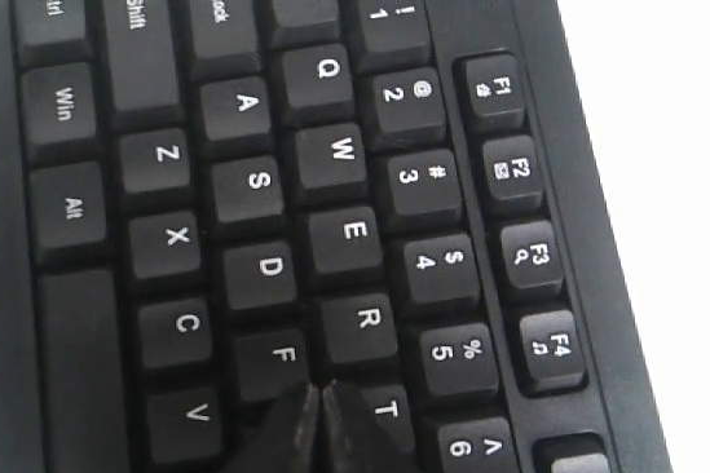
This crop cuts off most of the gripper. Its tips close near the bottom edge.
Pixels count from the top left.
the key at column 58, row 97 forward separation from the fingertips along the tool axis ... 48 mm
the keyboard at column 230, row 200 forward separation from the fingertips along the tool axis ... 34 mm
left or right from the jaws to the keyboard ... Left
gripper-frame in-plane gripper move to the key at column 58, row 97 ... 57 mm to the left, 63 mm up
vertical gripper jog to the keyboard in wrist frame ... 43 mm up
